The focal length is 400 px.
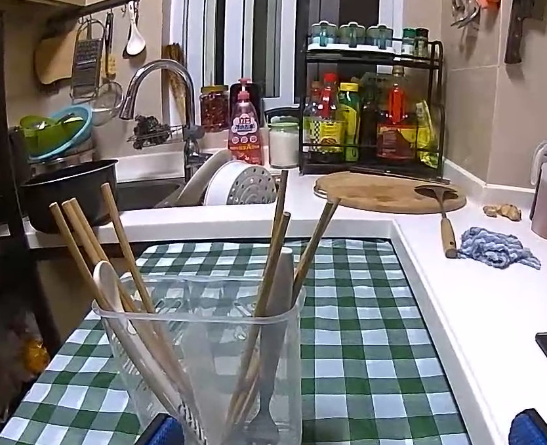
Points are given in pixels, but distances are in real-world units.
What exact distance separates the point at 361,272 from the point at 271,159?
67.6cm

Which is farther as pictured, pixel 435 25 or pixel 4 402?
pixel 435 25

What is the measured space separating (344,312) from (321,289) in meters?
0.07

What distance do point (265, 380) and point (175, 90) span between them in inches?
48.41

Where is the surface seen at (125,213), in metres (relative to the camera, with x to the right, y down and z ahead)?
(-0.335, -0.031, 0.872)

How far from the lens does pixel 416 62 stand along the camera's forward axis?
3.483 feet

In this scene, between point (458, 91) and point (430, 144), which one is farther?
point (430, 144)

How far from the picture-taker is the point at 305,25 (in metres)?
1.25

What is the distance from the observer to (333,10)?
1.22 meters

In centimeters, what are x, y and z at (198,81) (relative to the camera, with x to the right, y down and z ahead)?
(-28.0, -51.1, 137.8)

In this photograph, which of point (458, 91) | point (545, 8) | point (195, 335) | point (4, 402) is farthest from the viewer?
point (458, 91)

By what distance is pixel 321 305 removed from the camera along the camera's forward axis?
541 mm

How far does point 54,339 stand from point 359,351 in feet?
2.67

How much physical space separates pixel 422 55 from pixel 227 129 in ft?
2.09

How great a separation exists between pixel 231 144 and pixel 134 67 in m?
0.46

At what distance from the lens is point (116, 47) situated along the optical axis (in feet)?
4.03

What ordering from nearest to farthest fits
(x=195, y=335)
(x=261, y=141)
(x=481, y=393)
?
(x=195, y=335) → (x=481, y=393) → (x=261, y=141)

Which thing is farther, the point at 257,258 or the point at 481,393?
the point at 257,258

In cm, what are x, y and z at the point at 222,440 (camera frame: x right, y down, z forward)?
(-4.6, 17.1, 28.8)

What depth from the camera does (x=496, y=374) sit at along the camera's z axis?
11.78 inches

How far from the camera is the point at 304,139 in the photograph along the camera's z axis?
112.9 centimetres

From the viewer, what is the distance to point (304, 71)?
113.5 cm

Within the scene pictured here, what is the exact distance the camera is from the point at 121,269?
831 millimetres
